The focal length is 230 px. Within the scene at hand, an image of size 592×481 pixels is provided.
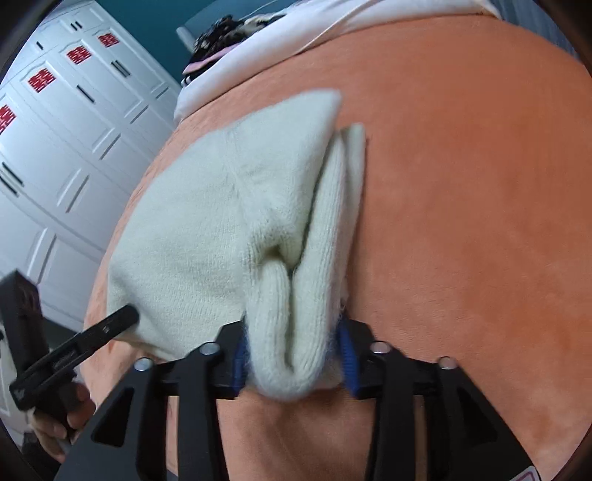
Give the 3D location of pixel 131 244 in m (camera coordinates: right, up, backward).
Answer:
(-0.149, 0.004, -0.164)

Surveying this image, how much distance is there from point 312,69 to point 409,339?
560 mm

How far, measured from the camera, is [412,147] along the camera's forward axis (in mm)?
166

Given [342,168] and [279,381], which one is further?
[342,168]

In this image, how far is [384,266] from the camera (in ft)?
0.43

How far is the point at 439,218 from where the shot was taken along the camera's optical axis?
0.419ft

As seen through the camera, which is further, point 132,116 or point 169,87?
point 169,87

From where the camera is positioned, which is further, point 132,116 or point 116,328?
point 132,116

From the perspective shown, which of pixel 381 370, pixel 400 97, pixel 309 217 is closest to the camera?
pixel 381 370

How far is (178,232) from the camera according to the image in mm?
146

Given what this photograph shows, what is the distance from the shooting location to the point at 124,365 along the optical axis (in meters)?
0.21

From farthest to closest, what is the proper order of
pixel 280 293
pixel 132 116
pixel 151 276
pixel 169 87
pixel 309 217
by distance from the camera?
1. pixel 169 87
2. pixel 132 116
3. pixel 151 276
4. pixel 309 217
5. pixel 280 293

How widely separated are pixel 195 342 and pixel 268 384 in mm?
64

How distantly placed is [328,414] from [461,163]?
0.642 feet

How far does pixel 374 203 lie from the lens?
15.8cm

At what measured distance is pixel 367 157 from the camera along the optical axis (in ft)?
0.60

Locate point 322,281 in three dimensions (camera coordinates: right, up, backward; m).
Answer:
(0.010, -0.013, -0.096)

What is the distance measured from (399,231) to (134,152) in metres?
1.68

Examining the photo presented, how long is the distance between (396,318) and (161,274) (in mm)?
152

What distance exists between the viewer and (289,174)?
121 millimetres

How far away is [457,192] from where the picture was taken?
0.13 meters

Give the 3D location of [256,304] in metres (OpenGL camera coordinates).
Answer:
(-0.017, -0.023, -0.092)

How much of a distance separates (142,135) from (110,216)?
0.67m
